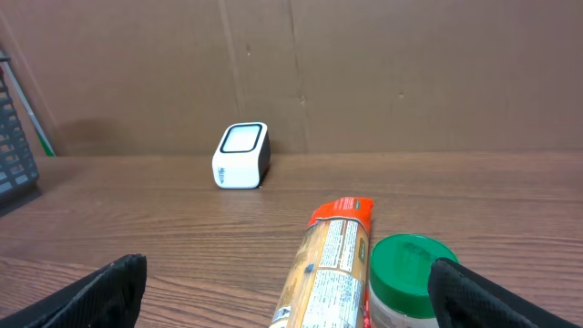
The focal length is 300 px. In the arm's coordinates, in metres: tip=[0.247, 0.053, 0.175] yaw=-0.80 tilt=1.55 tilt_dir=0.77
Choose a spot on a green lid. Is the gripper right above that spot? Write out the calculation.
Green lid: at (405, 253)
Spot straight below the gripper: below the image
Gap right in the image ≈ 0.080 m
Gap up in the image ≈ 0.112 m
Image right, in the arm's axes = (cos(yaw), sin(yaw)) = (cos(-0.80), sin(-0.80)) = (0.697, -0.717)
Image up, in the arm's axes = (-sin(yaw), cos(yaw)) = (0.717, 0.697)
Move = gap right * image right + gap up * image up = 0.080 * (0.697, -0.717) + 0.112 * (0.717, 0.697) = (0.136, 0.021) m
Target = tip + move = (0.247, 0.053) + (0.136, 0.021) = (0.383, 0.074) m
Distance to move = sqrt(0.136^2 + 0.021^2) = 0.138 m
Lined up (within 0.02 m)? 0.138 >= 0.02, so no
